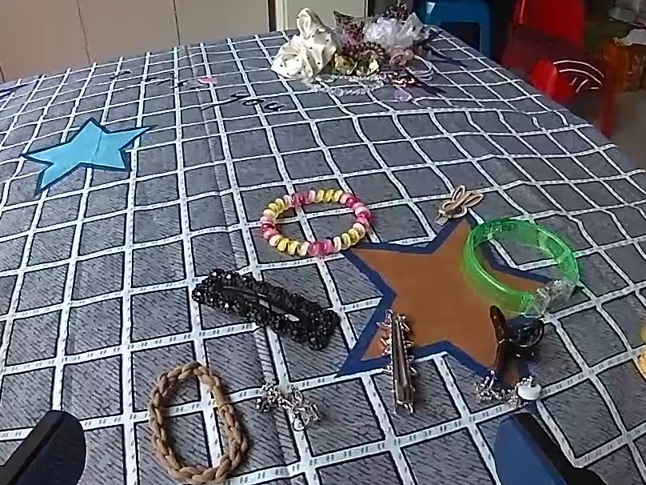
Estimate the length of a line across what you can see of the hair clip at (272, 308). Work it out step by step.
True size ≈ 8.0 cm
Opposite edges: (202, 280), (332, 332)
Size in the image = √((332 - 202)² + (332 - 280)²) = 140 px
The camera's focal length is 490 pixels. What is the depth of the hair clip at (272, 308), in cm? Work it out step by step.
Depth = focal length × true size / size in the image = 490 × 8.0 / 140 = 28.0 cm
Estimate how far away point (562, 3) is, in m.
1.419
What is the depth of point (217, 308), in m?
0.272
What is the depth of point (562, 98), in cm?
140.9
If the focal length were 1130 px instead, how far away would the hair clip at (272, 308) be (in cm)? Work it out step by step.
Depth = focal length × true size / size in the image = 1130 × 8.0 / 140 = 64.6 cm
